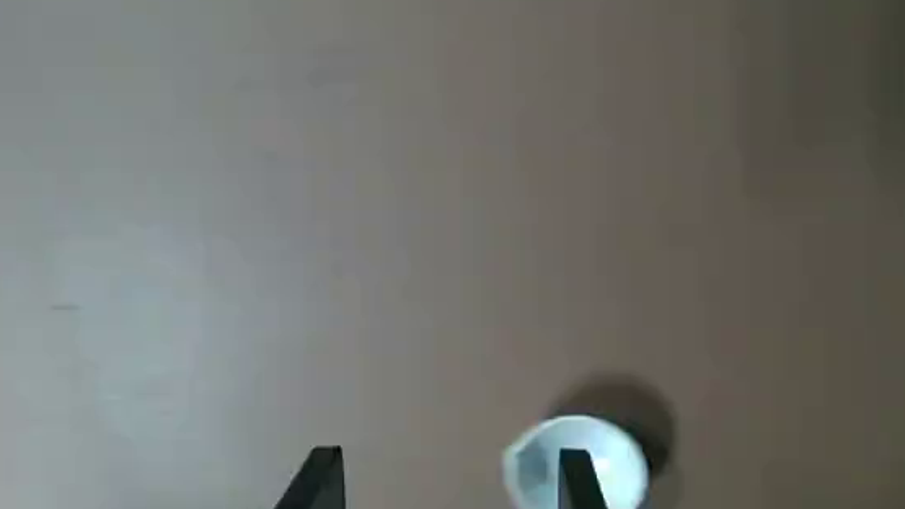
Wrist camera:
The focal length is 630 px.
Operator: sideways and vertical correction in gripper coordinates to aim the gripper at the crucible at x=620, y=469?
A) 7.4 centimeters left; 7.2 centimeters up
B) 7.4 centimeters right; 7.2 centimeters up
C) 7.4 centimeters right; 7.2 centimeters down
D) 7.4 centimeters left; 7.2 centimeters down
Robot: C)
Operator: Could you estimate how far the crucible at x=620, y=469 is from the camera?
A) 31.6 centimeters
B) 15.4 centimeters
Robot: A)
